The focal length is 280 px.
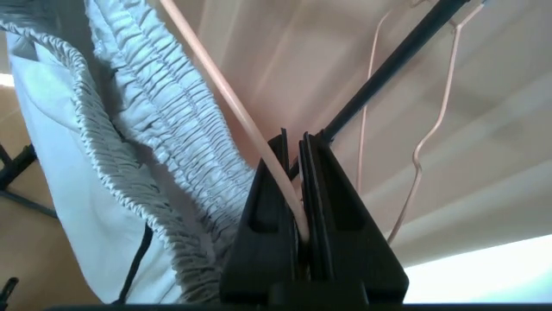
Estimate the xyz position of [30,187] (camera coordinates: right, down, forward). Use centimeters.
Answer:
(-77.5, 9.7, 86.7)

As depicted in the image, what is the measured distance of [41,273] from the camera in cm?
78.7

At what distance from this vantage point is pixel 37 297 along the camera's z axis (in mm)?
758

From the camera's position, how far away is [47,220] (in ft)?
2.779

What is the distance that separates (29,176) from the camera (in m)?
0.879

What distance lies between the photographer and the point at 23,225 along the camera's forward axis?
2.684 feet

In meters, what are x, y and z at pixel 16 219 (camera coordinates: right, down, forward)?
(-0.772, 0.189, 0.818)

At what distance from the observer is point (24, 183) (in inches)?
34.09

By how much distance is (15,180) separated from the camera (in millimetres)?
861

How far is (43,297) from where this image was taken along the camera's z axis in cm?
76.2

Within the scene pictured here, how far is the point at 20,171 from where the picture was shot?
2.865ft
